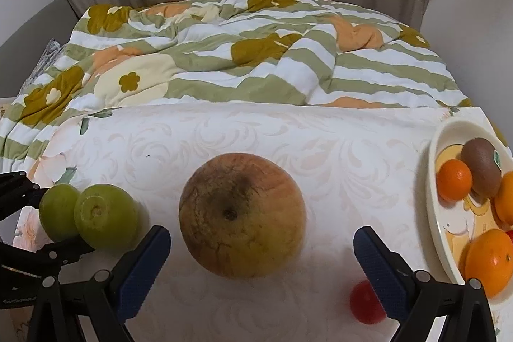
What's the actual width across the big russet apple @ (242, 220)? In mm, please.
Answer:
67 mm
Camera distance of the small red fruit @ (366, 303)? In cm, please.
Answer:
10.4 cm
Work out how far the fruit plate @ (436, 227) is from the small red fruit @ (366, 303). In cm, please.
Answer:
7.3 cm
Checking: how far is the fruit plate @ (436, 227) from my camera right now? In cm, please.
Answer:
11.4 cm
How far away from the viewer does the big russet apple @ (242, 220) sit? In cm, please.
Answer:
10.0 cm
